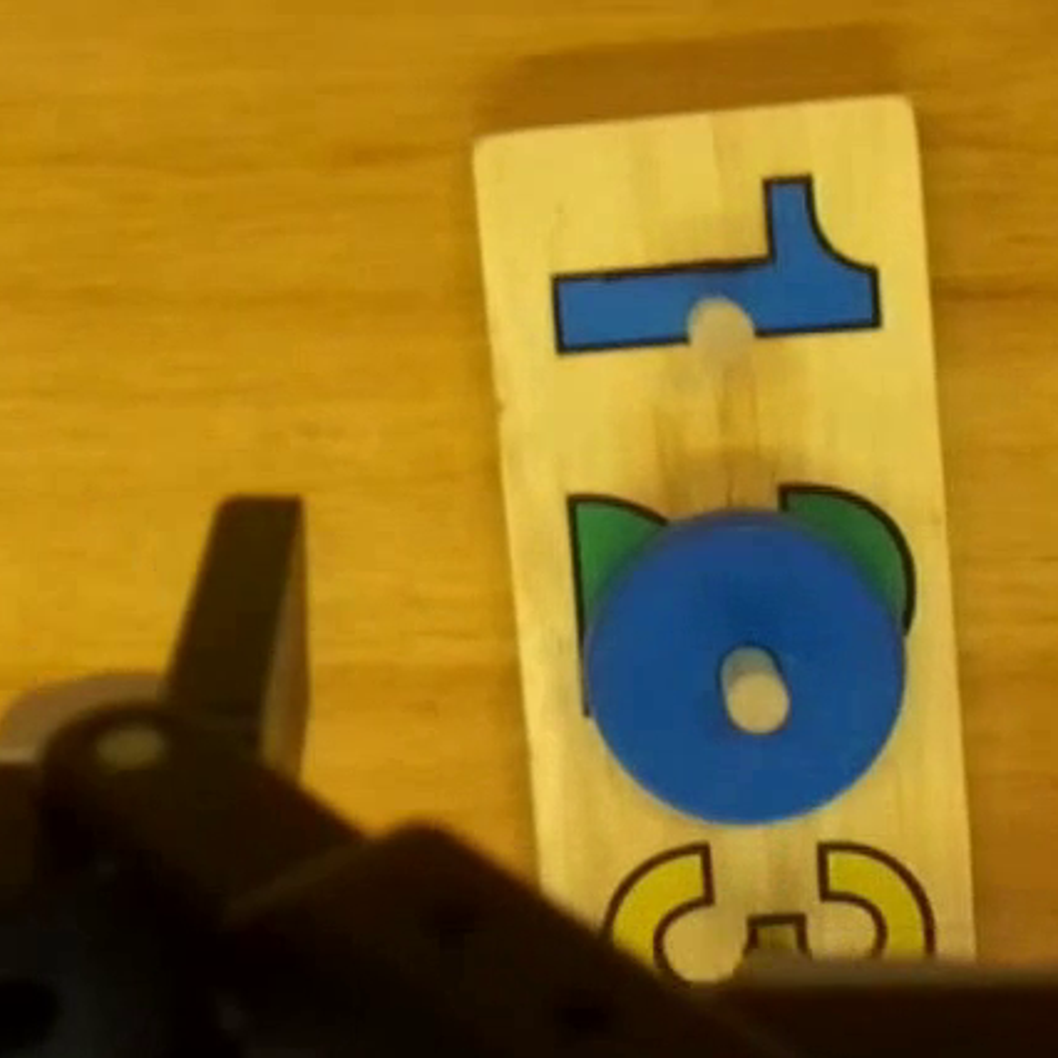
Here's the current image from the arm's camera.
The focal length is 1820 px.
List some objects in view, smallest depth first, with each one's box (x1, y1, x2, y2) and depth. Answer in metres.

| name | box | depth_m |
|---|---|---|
| blue ring | [584, 509, 907, 825] | 0.226 |
| wooden number board | [474, 97, 974, 979] | 0.233 |

